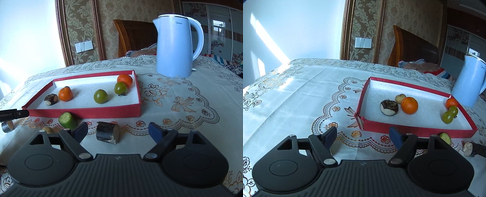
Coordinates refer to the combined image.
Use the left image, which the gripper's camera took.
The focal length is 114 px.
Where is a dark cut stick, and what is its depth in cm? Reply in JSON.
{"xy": [108, 134], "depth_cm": 16.0}
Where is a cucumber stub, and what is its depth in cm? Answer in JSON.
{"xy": [68, 120], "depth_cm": 20.1}
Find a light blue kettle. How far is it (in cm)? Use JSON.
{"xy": [174, 48], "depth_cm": 32.7}
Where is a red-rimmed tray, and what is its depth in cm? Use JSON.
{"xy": [94, 112], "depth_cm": 22.0}
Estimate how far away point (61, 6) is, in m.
0.66
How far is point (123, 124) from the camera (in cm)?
21.1
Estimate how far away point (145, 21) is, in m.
1.42
